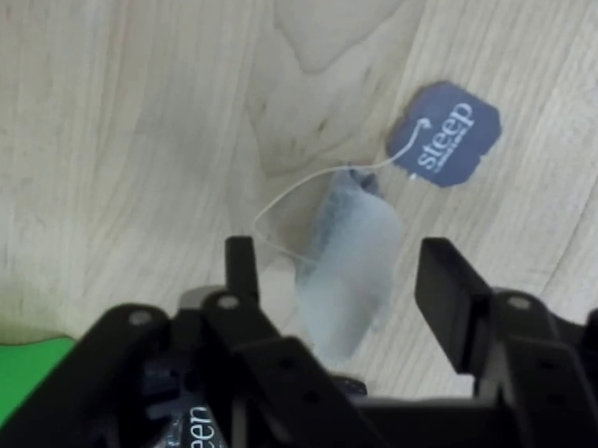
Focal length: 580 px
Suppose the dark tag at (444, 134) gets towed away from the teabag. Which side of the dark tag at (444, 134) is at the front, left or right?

right

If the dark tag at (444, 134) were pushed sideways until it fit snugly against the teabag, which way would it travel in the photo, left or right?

left

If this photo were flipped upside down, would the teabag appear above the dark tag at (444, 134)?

yes

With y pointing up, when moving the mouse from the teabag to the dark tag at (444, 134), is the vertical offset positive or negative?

positive

